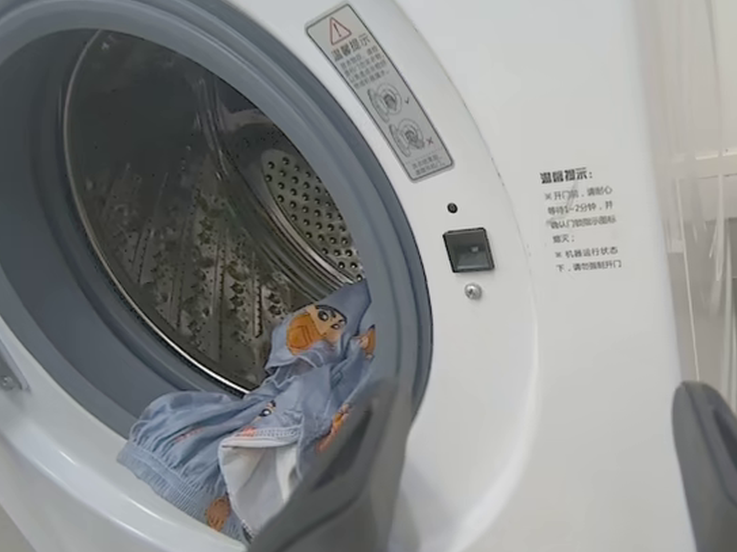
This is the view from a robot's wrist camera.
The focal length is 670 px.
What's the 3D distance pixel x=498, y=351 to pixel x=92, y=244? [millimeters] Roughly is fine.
366
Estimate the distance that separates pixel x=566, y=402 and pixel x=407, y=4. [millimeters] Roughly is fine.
190
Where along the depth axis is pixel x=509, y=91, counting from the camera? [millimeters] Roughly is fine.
265
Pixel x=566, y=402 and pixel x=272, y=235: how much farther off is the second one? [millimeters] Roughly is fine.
538
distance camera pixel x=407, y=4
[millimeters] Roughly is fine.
271
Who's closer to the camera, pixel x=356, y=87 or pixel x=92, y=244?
pixel x=356, y=87
